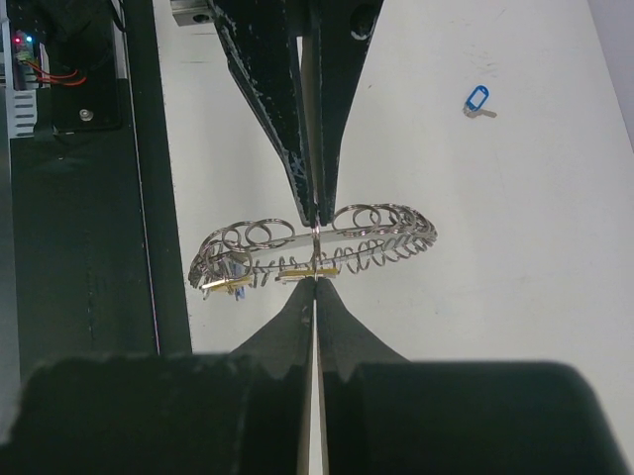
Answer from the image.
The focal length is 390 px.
Who's farther from the camera here, the spot at [122, 128] or the spot at [605, 338]?
A) the spot at [122, 128] B) the spot at [605, 338]
B
The spot at [16, 193] is how far from the camera?
A) 0.412 m B) 0.247 m
A
Looking at this photo, is the spot at [109, 318] farther from the camera than the spot at [381, 327]?
A) No B) Yes
A
Taking depth into account, what's the distance between the spot at [109, 318] and the spot at [16, 193]?
A) 0.098 m B) 0.168 m
B
How far back from the lens is the spot at [177, 295]?
A) 0.933 m B) 0.433 m C) 0.201 m
B
Please report the distance between the lens and the spot at [113, 33].
A) 0.455 m B) 0.274 m
A
